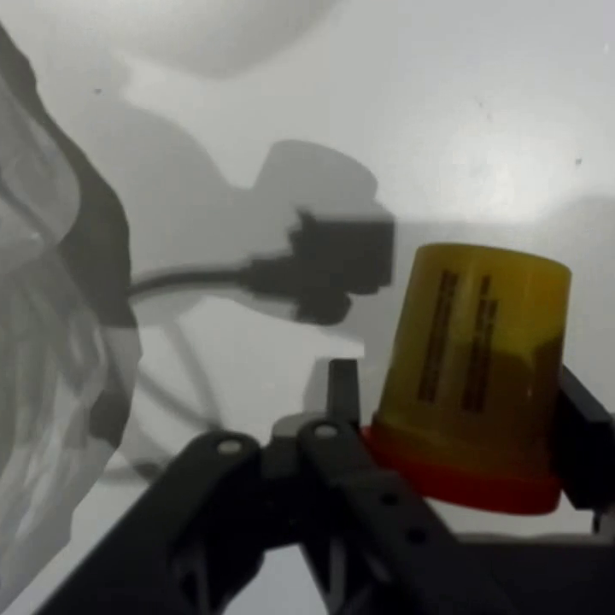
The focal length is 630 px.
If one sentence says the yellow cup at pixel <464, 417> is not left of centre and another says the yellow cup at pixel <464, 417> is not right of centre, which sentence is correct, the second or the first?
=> The first.
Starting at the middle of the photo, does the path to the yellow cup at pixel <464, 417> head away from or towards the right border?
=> Towards.
